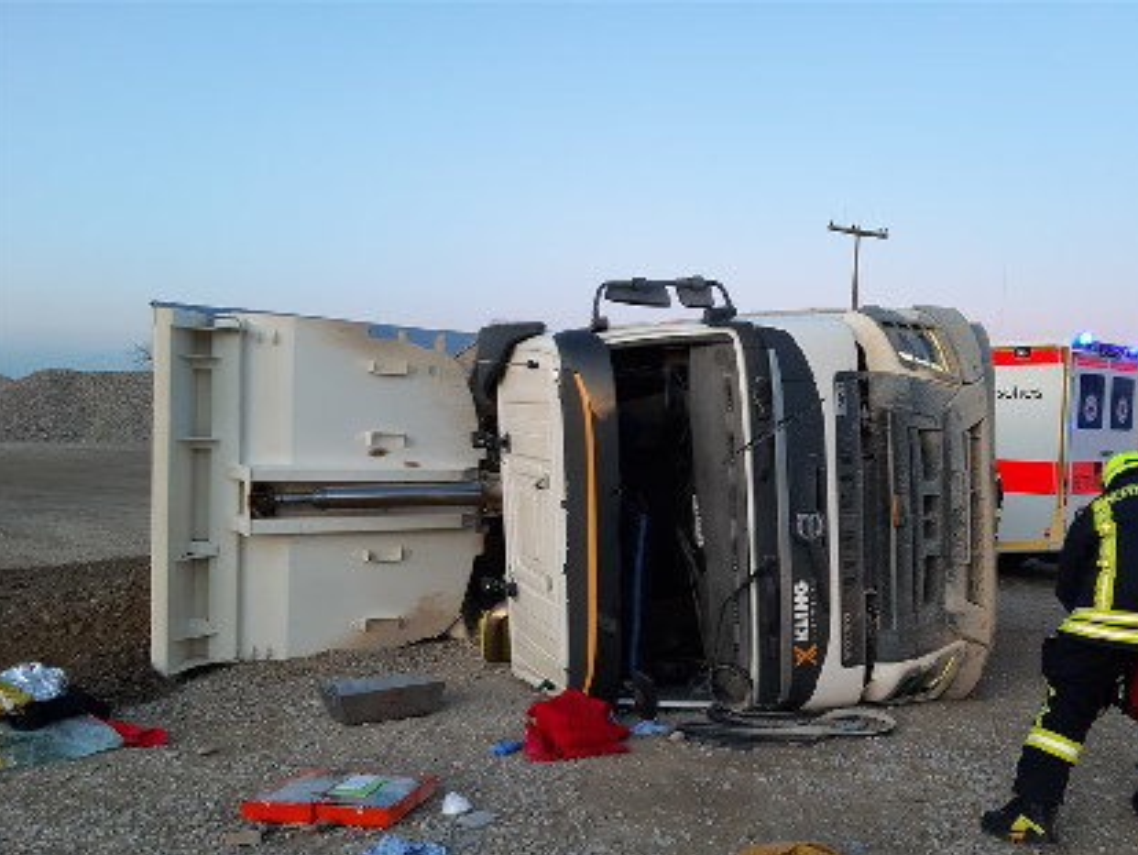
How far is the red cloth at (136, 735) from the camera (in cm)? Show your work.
Endpoints: (106, 724), (167, 734)
Physical size ≈ 28.6 cm
Apparent size = √((167 − 106)² + (734 − 724)²) = 62 px
Focal length ≈ 1120 px
Depth = focal length × physical size ÷ apparent size = 1120 × 28.6 ÷ 62 = 516.6 cm
